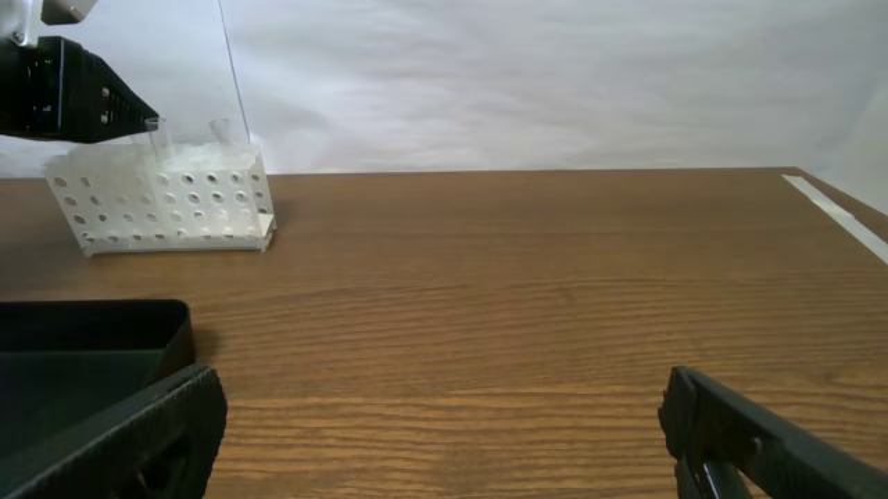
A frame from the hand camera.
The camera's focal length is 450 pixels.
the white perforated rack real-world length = 19.0 centimetres.
